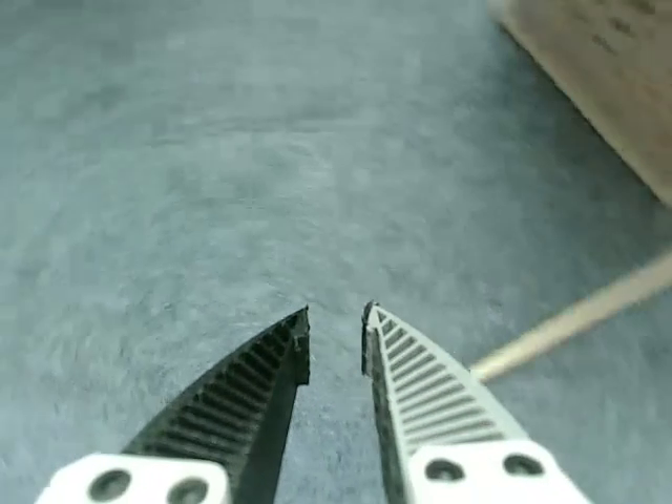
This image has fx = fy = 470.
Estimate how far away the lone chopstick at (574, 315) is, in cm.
20.1
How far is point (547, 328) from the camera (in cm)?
21.3
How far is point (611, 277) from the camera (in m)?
0.205
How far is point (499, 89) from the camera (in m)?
0.214
